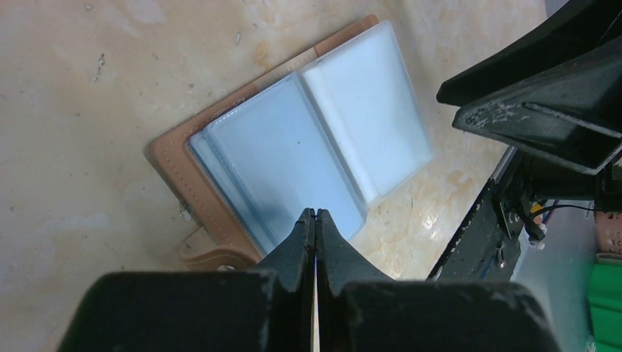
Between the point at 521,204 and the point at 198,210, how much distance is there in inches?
14.53

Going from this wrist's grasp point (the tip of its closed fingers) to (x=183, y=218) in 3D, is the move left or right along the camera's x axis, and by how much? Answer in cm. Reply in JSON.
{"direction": "left", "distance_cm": 5.7}

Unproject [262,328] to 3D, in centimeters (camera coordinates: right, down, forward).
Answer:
(-0.5, 1.5, 3.2)

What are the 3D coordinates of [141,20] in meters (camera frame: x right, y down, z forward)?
(-0.070, -0.062, 0.126)

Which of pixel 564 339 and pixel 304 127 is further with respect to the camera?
pixel 564 339

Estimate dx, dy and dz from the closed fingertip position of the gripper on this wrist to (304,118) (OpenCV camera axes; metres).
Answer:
(-0.006, -0.049, 0.014)

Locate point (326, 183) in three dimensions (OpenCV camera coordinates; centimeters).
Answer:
(0.6, 0.4, 17.4)

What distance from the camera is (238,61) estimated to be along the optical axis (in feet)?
0.504

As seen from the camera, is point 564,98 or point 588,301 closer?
point 564,98

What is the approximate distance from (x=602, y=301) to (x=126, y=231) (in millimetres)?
799

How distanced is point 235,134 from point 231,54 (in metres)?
0.042

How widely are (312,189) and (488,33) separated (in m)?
0.306

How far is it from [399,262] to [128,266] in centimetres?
18.0

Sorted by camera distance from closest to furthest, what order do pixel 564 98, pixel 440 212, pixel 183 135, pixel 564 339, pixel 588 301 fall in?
pixel 183 135 → pixel 564 98 → pixel 440 212 → pixel 564 339 → pixel 588 301

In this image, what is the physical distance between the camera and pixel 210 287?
0.033 m

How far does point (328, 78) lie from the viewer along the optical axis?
0.561 feet

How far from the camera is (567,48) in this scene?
0.184m

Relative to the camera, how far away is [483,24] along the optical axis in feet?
1.099

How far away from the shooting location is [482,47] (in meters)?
0.331

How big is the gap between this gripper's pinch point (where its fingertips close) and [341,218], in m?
0.036

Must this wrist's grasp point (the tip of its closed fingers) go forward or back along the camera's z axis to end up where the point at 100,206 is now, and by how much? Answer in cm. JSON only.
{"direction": "back", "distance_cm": 3.2}

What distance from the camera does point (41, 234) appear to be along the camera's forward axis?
0.106 meters

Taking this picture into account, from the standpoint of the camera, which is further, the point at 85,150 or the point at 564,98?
the point at 564,98

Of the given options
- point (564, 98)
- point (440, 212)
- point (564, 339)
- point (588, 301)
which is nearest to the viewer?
point (564, 98)

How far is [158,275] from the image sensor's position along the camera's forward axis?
0.034 metres

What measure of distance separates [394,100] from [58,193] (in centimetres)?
17.4

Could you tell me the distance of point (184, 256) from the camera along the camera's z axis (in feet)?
0.447
